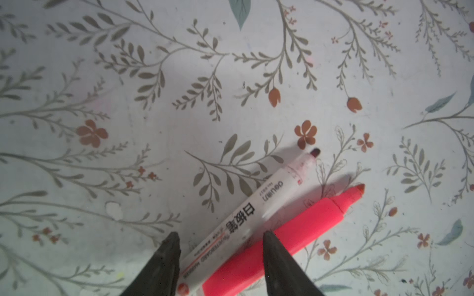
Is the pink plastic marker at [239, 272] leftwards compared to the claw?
nope
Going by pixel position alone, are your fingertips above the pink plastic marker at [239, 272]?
yep
